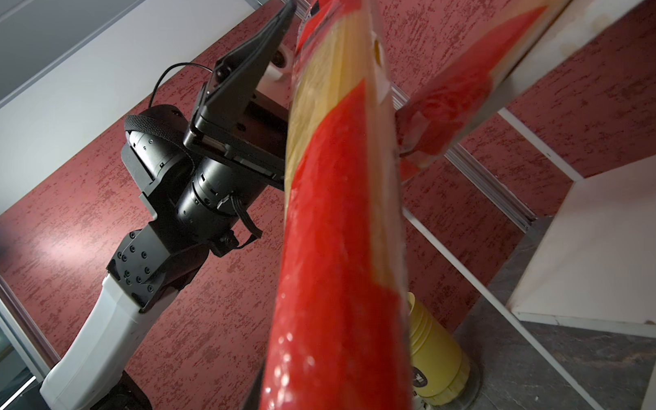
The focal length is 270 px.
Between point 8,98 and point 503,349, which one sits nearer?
point 503,349

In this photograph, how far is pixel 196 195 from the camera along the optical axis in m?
0.223

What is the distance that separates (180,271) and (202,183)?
0.327 feet

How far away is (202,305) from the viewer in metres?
0.643

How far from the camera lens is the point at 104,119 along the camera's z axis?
2.266ft

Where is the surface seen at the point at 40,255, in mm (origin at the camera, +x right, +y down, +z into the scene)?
(-685, 113, 617)

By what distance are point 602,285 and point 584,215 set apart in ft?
0.345

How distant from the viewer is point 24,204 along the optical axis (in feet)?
2.068

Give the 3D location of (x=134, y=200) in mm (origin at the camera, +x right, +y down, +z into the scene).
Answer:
(-488, -12, 662)

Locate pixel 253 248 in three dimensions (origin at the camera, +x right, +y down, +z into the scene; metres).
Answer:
(-0.186, 0.100, 0.677)

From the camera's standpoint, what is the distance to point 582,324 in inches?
9.29

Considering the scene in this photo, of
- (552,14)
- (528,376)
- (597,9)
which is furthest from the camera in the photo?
(528,376)

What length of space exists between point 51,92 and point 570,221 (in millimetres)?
1128

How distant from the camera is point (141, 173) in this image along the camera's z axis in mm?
253

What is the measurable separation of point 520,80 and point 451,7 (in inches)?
18.62

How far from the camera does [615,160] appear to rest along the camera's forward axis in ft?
1.675

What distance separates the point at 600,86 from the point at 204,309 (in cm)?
84.2

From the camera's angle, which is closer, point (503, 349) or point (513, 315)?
point (513, 315)

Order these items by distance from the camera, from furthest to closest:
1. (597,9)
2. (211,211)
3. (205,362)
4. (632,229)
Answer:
1. (205,362)
2. (632,229)
3. (211,211)
4. (597,9)

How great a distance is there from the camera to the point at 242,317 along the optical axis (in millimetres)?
649

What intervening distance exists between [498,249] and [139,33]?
1.148 m

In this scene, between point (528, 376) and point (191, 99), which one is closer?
point (528, 376)

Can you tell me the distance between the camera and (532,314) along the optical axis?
0.274 meters
